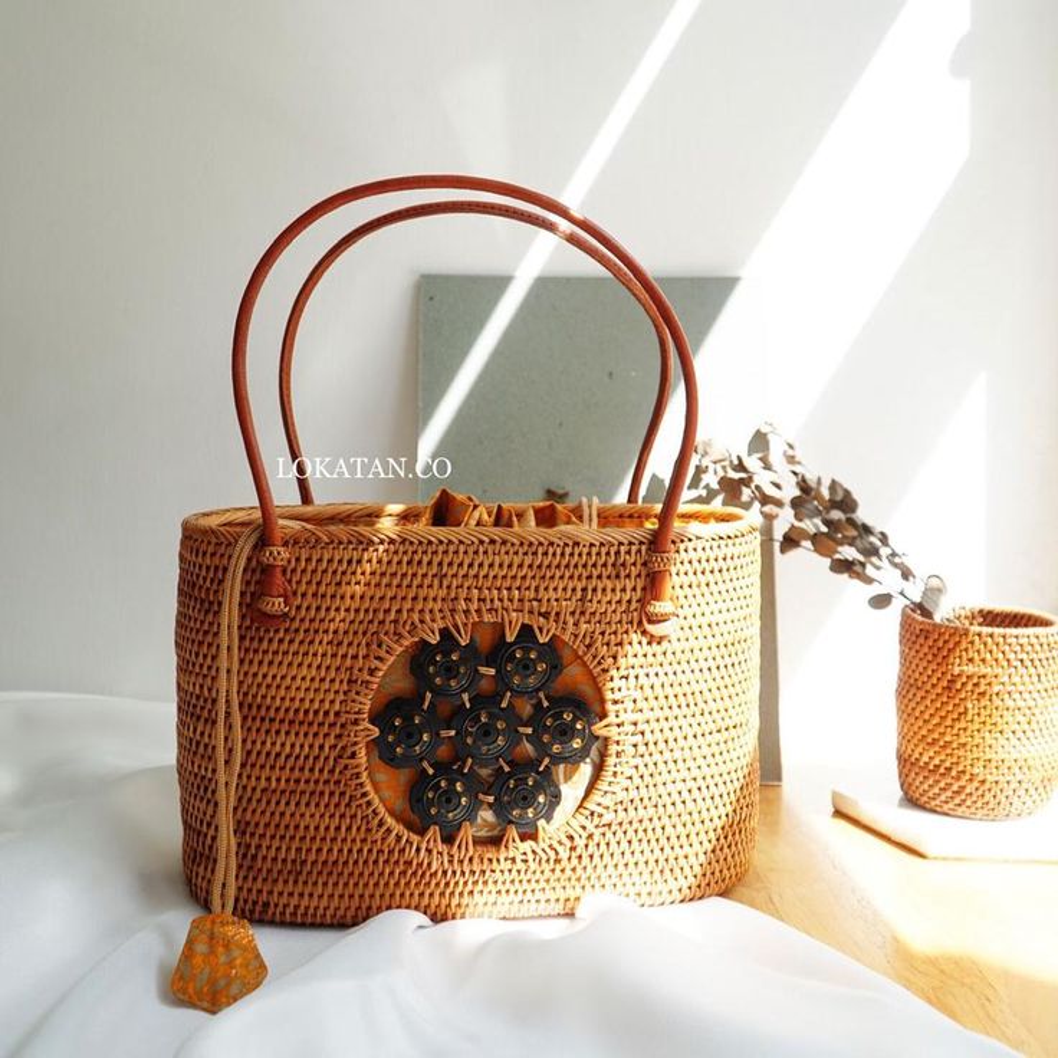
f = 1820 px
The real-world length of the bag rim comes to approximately 30.7cm.
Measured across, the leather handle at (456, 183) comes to 22.8cm.
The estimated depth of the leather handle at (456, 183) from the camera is 88.0cm.
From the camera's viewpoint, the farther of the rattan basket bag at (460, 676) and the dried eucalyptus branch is the dried eucalyptus branch.
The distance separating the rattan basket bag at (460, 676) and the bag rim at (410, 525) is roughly 14.3cm.
